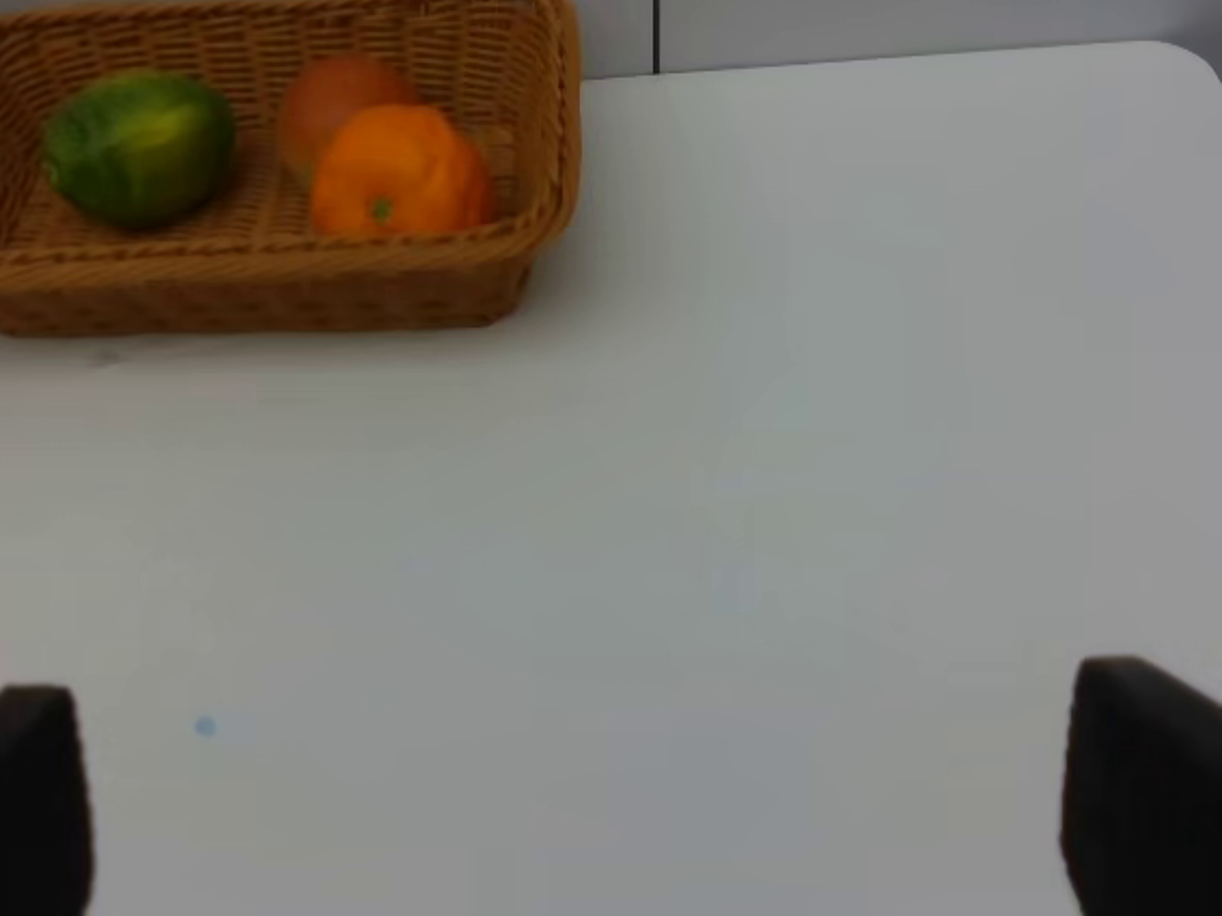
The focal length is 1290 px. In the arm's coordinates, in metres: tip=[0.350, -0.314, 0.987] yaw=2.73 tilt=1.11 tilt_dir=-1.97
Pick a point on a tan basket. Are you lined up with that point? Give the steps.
Tan basket: pixel (231, 283)
Spot straight below the gripper: below the picture
Gap right in the picture ≈ -0.131 m
Gap up in the picture ≈ 0.322 m
Picture right, in the arm's axes = (cos(yaw), sin(yaw)) = (cos(2.73), sin(2.73)) = (-0.916, 0.400)
Picture up, in the arm's axes = (-sin(yaw), cos(yaw)) = (-0.400, -0.916)
Move = gap right · picture right + gap up · picture up = -0.131 · (-0.916, 0.400) + 0.322 · (-0.400, -0.916) = (-0.009, -0.347) m
Goal = tip + move = (0.350, -0.314) + (-0.009, -0.347) = (0.341, -0.661) m
Distance to move = √((-0.009)² + (-0.347)²) = 0.347 m
Lined up (within 0.02 m)? 0.347 ≥ 0.02, so no
